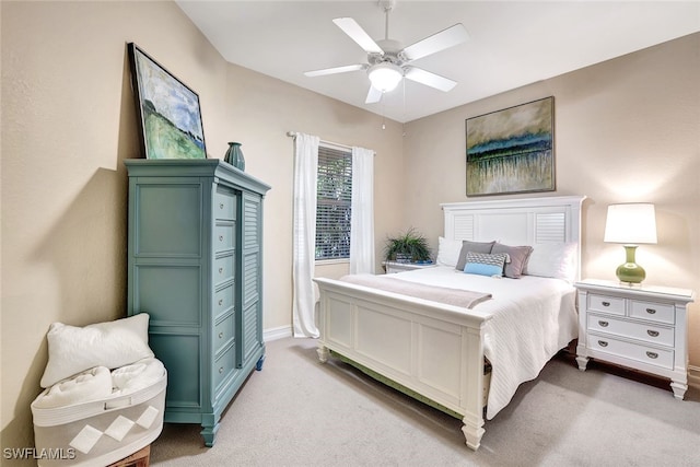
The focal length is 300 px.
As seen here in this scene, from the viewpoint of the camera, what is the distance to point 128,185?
1.78 m

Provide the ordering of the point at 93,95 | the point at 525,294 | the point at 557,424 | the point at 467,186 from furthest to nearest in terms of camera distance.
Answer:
1. the point at 467,186
2. the point at 525,294
3. the point at 557,424
4. the point at 93,95

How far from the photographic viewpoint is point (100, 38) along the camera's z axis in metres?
1.63

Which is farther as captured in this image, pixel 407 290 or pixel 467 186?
pixel 467 186

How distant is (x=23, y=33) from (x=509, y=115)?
4.11 meters

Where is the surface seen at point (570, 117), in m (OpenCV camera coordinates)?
(2.34, -1.23, 3.15)

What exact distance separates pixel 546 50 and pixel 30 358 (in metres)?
4.18

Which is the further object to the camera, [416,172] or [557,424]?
[416,172]

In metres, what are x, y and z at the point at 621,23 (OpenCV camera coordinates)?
(2.16, -1.67, 2.36)

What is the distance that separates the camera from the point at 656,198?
2650 millimetres

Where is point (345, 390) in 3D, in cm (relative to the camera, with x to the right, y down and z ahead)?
(-4, 122, 229)

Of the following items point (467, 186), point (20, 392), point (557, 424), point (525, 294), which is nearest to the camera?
point (20, 392)

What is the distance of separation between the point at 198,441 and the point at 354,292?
1386 millimetres

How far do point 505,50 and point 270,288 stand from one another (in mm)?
3337

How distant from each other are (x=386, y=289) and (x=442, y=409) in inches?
34.4

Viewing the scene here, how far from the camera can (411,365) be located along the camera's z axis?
6.70 feet

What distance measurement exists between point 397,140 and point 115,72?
371cm

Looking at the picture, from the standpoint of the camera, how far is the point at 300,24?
7.87 feet

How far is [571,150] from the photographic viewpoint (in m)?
3.15

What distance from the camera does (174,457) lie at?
1596mm

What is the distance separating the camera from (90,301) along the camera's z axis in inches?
62.6

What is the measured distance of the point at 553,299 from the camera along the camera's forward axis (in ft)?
8.13

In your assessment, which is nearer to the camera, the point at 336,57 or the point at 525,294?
the point at 525,294
